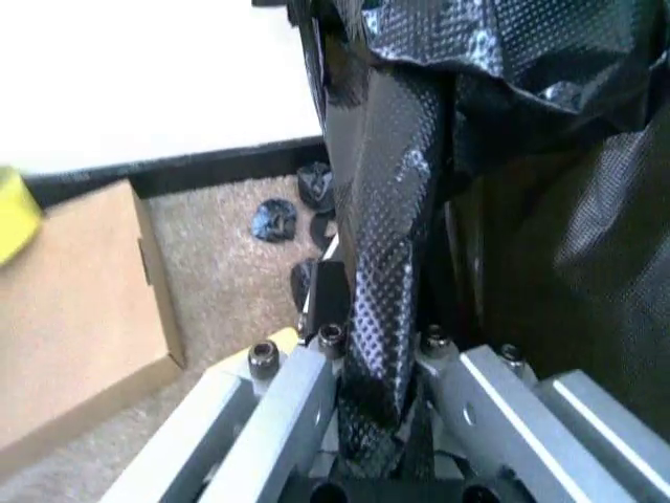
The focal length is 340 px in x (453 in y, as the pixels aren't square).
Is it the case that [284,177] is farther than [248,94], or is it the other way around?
[284,177]

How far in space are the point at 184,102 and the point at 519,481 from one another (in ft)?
1.387

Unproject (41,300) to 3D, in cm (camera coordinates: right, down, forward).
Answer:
(-30.9, 3.7, 35.4)

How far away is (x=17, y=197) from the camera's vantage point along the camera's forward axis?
0.368m

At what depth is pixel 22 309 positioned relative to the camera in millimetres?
349

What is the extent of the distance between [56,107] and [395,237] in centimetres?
43.5

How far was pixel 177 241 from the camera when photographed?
0.459 m

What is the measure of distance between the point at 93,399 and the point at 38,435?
5.1cm

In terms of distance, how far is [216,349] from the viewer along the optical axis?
41.1 cm

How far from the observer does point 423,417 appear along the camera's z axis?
0.294ft

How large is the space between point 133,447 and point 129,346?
85 mm

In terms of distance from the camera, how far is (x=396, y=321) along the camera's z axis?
0.085m

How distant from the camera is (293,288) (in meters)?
0.439

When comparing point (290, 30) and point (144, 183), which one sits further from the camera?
point (144, 183)

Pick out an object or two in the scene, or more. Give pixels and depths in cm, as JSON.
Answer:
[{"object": "crinkled glossy black garbage bag", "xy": [393, 263], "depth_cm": 8.6}]

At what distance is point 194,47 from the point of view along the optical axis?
35.2 cm

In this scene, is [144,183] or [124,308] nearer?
[124,308]

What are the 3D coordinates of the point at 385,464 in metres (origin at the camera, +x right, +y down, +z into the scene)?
(0.013, 0.040, 0.086)
